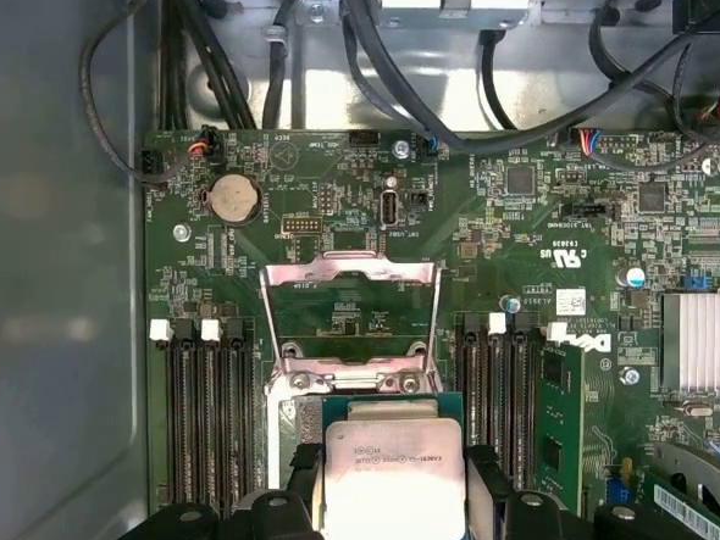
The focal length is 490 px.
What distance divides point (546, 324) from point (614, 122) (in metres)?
0.10

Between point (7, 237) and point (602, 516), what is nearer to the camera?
point (602, 516)

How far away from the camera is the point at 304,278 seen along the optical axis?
0.678 feet

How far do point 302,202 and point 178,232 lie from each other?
54 mm

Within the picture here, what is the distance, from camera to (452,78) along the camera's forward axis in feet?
0.73

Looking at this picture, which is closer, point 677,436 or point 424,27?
point 424,27

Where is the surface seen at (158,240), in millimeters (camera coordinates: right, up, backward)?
(-87, 13, -210)

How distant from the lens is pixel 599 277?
209 millimetres

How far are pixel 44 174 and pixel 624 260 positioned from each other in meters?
0.22

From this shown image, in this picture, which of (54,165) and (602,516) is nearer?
(602,516)

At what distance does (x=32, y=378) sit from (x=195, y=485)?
0.310ft

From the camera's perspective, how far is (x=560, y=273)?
0.686ft

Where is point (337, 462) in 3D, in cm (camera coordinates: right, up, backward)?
(-0.7, -6.0, -15.0)

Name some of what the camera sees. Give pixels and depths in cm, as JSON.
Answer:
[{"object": "cpu cover", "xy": [350, 266], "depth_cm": 20.7}]

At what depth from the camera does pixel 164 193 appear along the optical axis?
0.688ft

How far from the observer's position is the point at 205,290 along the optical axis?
0.689 ft

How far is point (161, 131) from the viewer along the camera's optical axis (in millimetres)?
210

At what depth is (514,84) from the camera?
222 mm
